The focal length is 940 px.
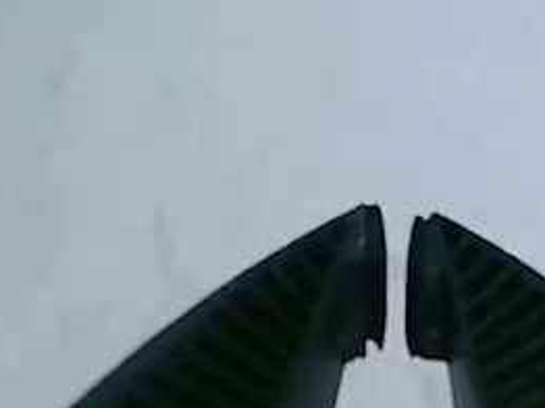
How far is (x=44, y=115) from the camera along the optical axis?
1.169ft

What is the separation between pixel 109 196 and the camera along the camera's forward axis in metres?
0.328

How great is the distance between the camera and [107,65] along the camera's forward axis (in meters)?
0.363

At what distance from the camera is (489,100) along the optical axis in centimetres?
31.2

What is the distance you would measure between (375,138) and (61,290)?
4.28 inches

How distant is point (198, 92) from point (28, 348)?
0.102m

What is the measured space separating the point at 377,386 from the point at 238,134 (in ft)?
0.347

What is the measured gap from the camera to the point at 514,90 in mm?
312

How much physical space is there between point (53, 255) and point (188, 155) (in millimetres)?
52

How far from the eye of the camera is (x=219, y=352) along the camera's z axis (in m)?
0.112

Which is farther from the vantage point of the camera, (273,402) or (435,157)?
(435,157)

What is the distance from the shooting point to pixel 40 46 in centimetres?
37.6

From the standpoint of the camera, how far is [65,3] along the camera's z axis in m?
0.388

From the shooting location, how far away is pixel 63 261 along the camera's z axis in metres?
0.318

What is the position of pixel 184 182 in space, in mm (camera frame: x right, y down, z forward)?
(-29, -8, 324)

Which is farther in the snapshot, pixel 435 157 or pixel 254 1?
pixel 254 1

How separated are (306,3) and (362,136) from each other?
0.070m

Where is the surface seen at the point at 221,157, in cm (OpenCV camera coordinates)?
(-1.7, -1.6, 32.6)

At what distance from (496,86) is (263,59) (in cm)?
8.7

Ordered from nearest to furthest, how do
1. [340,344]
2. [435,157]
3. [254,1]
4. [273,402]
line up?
1. [273,402]
2. [340,344]
3. [435,157]
4. [254,1]

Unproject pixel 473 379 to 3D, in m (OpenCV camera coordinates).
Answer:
(0.022, 0.019, 0.104)

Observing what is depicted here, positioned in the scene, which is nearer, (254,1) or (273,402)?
(273,402)

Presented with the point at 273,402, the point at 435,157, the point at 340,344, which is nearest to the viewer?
the point at 273,402
